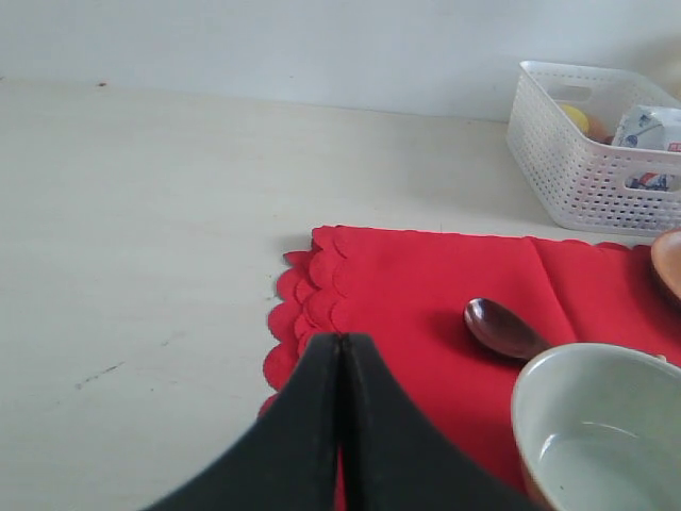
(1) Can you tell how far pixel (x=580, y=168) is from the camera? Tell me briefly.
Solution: Somewhere near 45.2 centimetres.
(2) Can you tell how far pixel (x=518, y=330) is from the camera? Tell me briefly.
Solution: Looks like 34.9 centimetres.
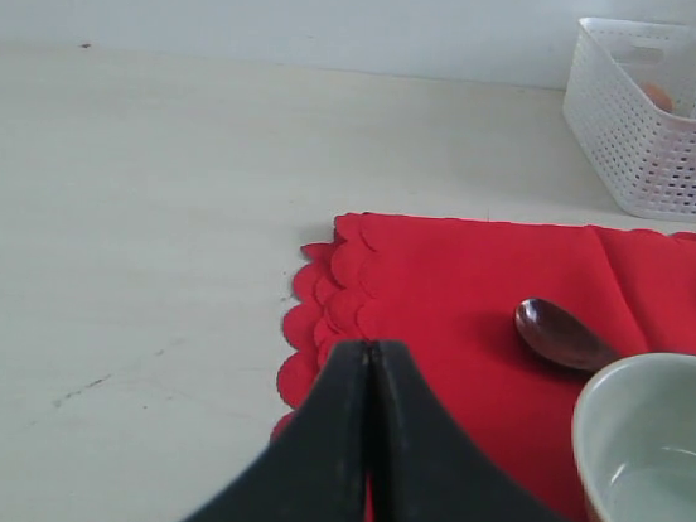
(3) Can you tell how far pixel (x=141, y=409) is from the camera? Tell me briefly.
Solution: Somewhere near 31.3 centimetres.
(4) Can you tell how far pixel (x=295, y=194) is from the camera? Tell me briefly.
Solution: Looks like 46.8 centimetres.
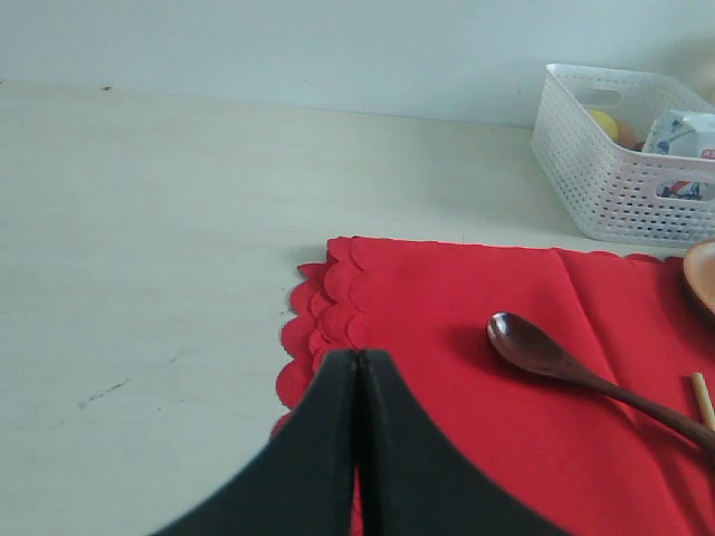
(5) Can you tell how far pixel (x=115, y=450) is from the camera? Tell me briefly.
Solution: Somewhere near 28.1 centimetres.
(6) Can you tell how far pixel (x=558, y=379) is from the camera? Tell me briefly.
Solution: Looks like 33.8 centimetres.
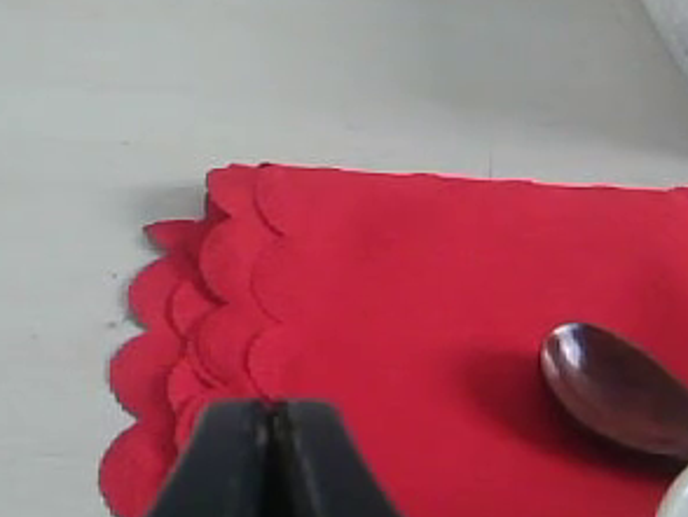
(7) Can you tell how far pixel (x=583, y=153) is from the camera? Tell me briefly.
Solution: Somewhere near 49.7 centimetres.
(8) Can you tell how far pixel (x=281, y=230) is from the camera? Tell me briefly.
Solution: Looks like 41.2 centimetres.
